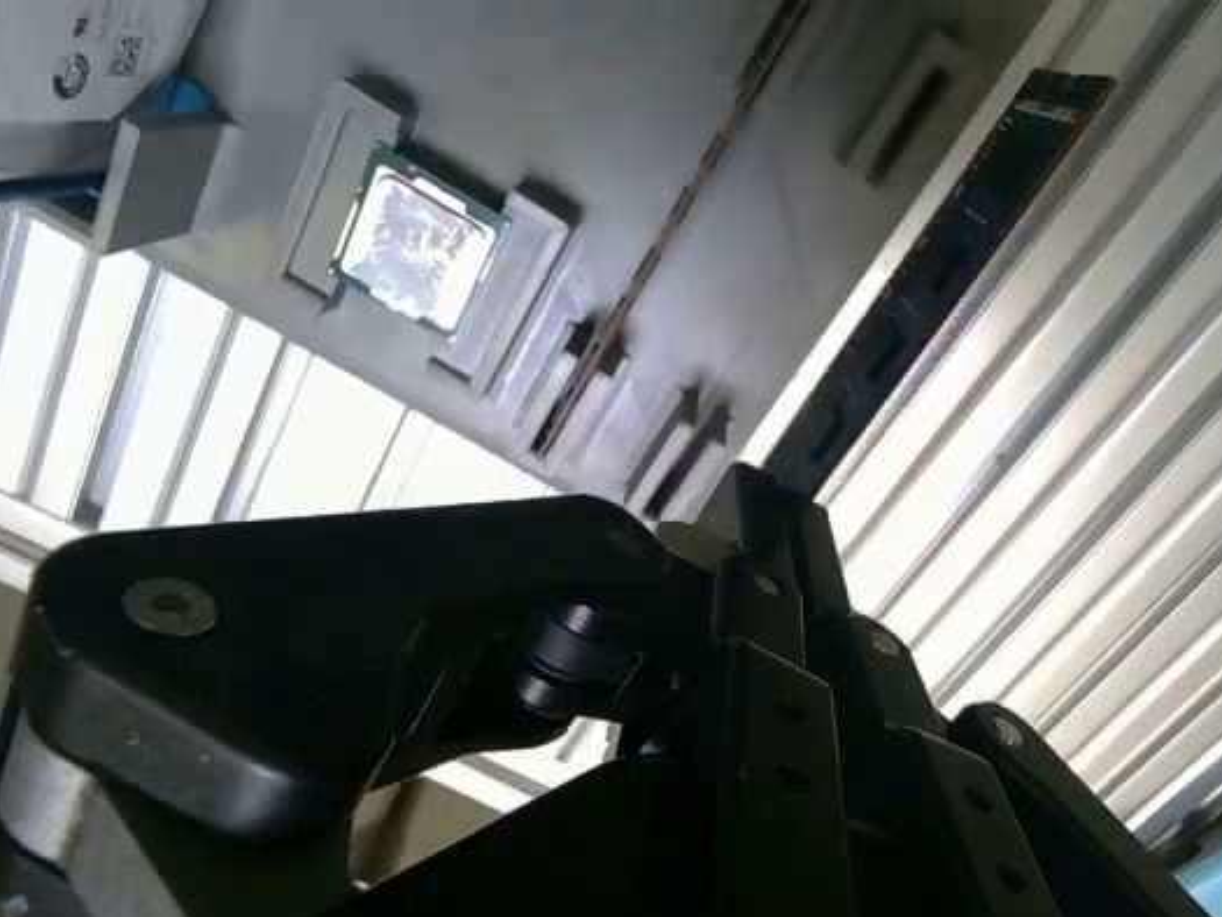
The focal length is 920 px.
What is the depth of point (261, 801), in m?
0.066
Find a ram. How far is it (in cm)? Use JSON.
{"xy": [922, 289], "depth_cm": 14.1}
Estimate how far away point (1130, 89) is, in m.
0.234
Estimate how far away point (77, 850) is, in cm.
6.8
